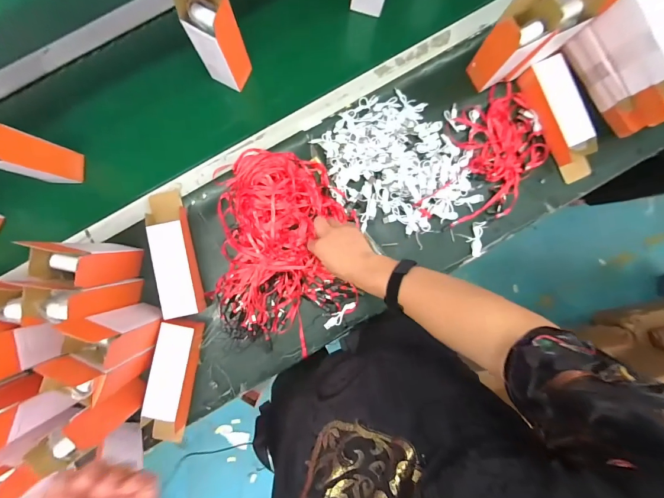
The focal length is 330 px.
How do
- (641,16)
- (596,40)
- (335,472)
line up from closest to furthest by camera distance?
(335,472) → (641,16) → (596,40)

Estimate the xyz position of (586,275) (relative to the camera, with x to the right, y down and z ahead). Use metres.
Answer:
(1.214, 0.125, 1.592)

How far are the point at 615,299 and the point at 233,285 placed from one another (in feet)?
5.957

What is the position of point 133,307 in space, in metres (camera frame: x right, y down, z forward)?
(-0.354, 0.104, 0.596)

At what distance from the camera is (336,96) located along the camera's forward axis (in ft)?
2.260

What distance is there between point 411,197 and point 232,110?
1.431ft

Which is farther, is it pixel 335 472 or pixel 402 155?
pixel 402 155

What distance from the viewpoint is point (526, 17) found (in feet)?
1.740

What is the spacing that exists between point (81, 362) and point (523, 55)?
906 millimetres

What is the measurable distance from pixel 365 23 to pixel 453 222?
474 millimetres

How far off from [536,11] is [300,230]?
0.518 meters

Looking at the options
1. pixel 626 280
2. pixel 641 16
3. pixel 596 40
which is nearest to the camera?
pixel 641 16

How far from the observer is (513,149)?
0.690 m

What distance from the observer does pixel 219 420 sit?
1.478 meters

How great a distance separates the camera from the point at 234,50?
57.1 centimetres

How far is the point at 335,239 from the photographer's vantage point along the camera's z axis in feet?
1.830

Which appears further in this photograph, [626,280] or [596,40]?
[626,280]

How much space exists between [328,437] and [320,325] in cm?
34.9

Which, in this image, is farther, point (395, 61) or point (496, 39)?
point (395, 61)

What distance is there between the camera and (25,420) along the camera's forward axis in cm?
53.1

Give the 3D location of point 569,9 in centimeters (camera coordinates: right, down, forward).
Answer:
(38.0, -38.4, 53.5)

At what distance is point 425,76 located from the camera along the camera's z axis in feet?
2.269

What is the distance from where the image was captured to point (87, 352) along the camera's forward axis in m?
0.521
